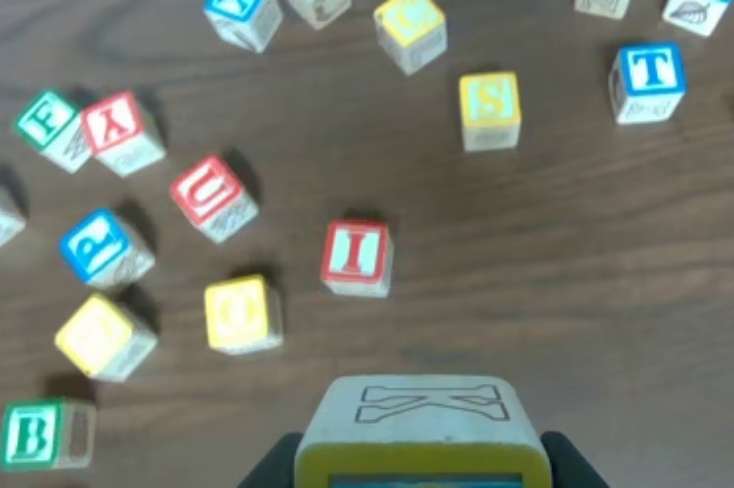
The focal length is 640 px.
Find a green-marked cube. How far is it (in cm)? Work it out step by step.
Pixel: (50, 424)
Endpoints: (48, 400), (48, 469)
Size in the image = 469 - 400 = 69 px
Real size: about 3.2 cm
Distance = focal length * real size / size in the image = 640 * 3.2 / 69 = 29.7 cm
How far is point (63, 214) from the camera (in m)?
0.370
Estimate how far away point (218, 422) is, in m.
0.328
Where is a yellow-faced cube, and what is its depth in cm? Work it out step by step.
Pixel: (106, 341)
Endpoints: (75, 312), (136, 368)
Size in the image = sqrt((136 - 75)^2 + (368 - 312)^2) = 83 px
Real size: about 4.2 cm
Distance = focal length * real size / size in the image = 640 * 4.2 / 83 = 32.4 cm
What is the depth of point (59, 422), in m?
0.305
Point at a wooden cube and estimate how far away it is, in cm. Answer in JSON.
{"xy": [420, 469], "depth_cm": 7.5}
